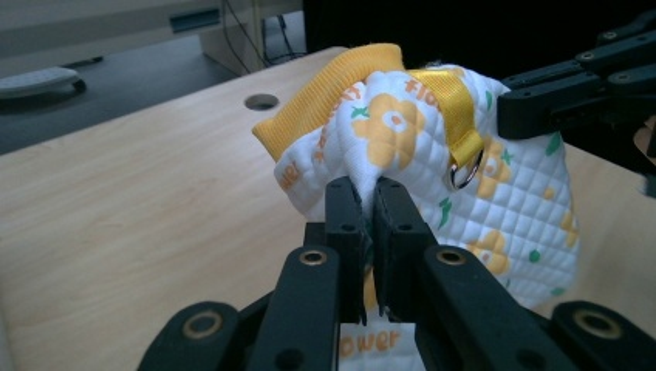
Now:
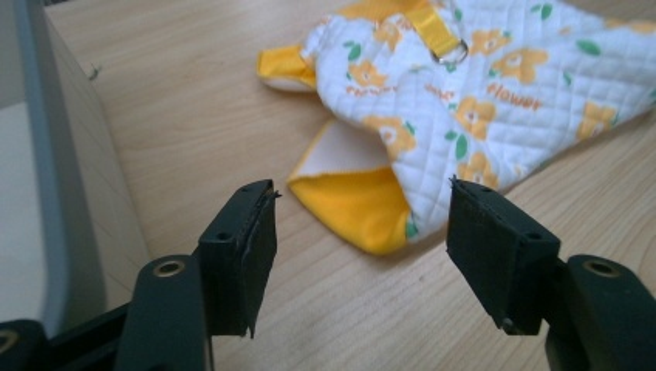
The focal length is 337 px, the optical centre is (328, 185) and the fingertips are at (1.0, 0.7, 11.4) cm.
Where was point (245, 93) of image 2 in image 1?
[140, 255]
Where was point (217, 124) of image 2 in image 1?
[110, 289]
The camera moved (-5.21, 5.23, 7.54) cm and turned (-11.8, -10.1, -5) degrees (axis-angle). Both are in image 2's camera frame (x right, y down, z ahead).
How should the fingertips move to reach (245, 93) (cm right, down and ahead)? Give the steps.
Same point in image 1: (140, 255)
Lens distortion: small
Without the rotation = (140, 255) rotated by (11.8, 10.1, 5) degrees = (212, 169)
Shift in y = 169 − 93 = 76 px
Pixels from centre = 169 − 185 = -16 px
Depth = (focal length × move down − pixels from centre × move ahead) ÷ shift = (337 × 5.23 − (-16) × 7.54) ÷ 76 = (1762.51 − (-120.64)) ÷ 76 = 1883.15 ÷ 76 = 24.8 cm
Right of the camera = (x − centre x) × depth ÷ focal length = (245 − 328) × 24.8 ÷ 337 = -6.1 cm
Down from the camera = (y − centre y) × depth ÷ focal length = (93 − 185) × 24.8 ÷ 337 = -6.8 cm
Offset = (right, down, depth) − fingertips = (-6.1, -6.8, 24.8) − (1.0, 0.7, 11.4) = (-7.1, -7.5, 13.4) cm
Between the fingers? no
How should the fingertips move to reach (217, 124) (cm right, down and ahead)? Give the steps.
Same point in image 1: (110, 289)
Lens distortion: small
Without the rotation = (110, 289) rotated by (11.8, 10.1, 5) degrees = (188, 196)
Shift in y = 196 − 124 = 72 px
Pixels from centre = 196 − 185 = 11 px
Depth = (focal length × move down − pixels from centre × move ahead) ÷ shift = (337 × 5.23 − 11 × 7.54) ÷ 72 = (1762.51 − 82.94) ÷ 72 = 1679.57 ÷ 72 = 23.3 cm
Right of the camera = (x − centre x) × depth ÷ focal length = (217 − 328) × 23.3 ÷ 337 = -7.7 cm
Down from the camera = (y − centre y) × depth ÷ focal length = (124 − 185) × 23.3 ÷ 337 = -4.2 cm
Offset = (right, down, depth) − fingertips = (-7.7, -4.2, 23.3) − (1.0, 0.7, 11.4) = (-8.7, -4.9, 11.9) cm
Between the fingers? no
